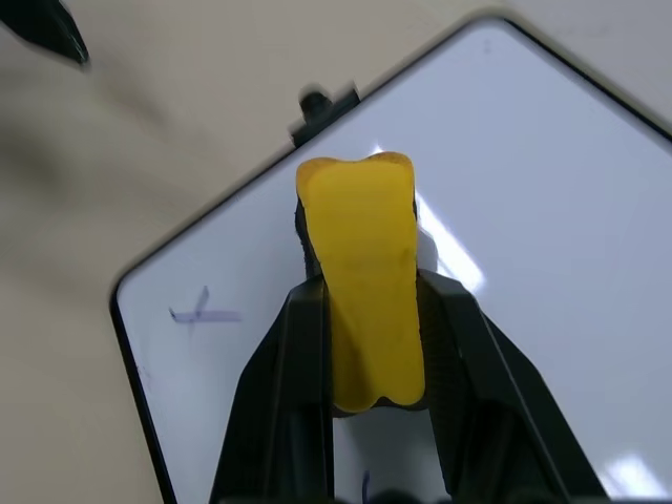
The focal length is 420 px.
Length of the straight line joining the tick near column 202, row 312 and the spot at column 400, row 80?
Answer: ~122 millimeters
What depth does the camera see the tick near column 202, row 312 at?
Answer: ~161 millimeters
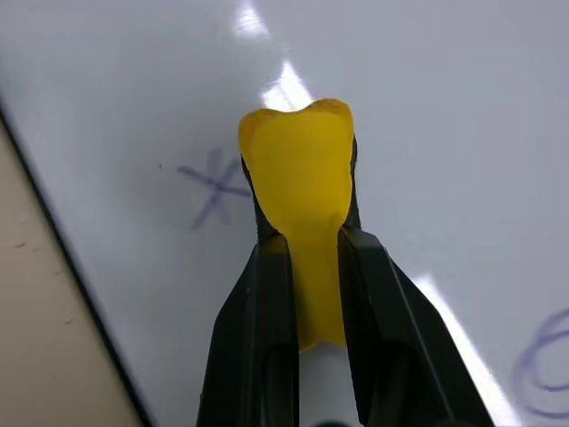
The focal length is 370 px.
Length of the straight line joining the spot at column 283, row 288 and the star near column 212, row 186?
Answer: ~95 millimeters
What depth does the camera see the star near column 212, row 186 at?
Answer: ~157 millimeters
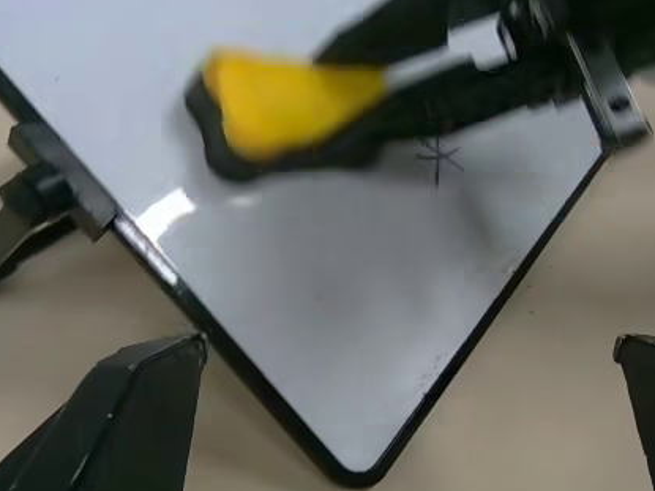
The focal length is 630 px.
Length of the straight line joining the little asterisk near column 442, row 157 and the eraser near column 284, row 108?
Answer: ~72 millimeters
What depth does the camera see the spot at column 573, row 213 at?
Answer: ~284 millimeters
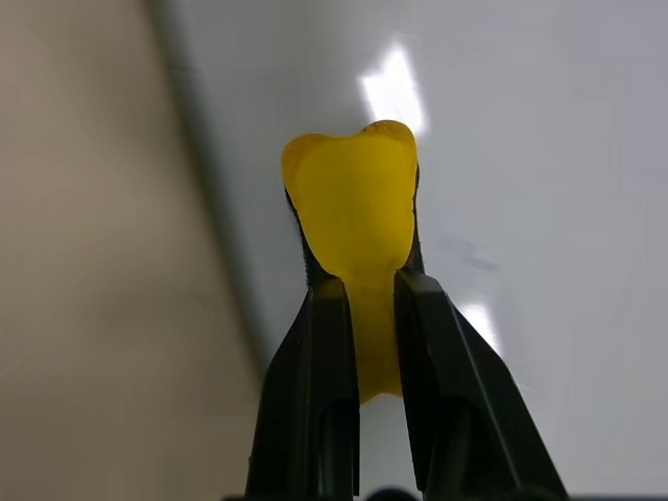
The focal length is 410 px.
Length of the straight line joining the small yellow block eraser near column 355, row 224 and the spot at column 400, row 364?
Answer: ~33 millimeters
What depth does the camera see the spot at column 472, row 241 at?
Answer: ~143 millimeters
